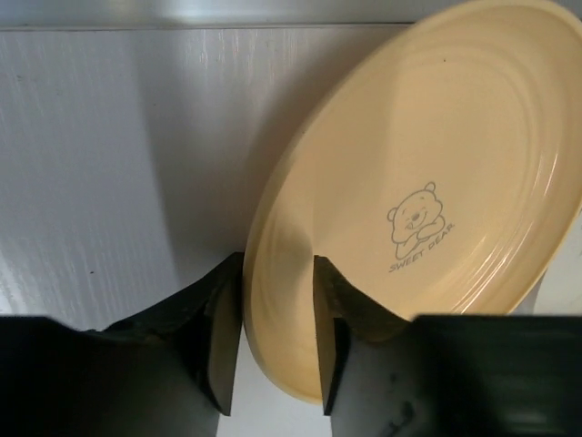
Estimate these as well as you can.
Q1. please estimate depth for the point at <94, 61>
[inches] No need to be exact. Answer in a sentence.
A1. Measured from the camera, the point at <94, 61> is 4 inches away.

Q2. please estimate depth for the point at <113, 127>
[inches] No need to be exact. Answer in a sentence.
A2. Measured from the camera, the point at <113, 127> is 4 inches away.

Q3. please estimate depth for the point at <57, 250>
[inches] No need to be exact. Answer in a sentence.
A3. Measured from the camera, the point at <57, 250> is 5 inches away.

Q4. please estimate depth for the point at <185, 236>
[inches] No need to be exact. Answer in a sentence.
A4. Measured from the camera, the point at <185, 236> is 5 inches away.

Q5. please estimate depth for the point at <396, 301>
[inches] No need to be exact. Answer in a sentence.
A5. Measured from the camera, the point at <396, 301> is 8 inches away.

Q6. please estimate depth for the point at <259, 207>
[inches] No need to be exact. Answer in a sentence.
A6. Measured from the camera, the point at <259, 207> is 5 inches away.

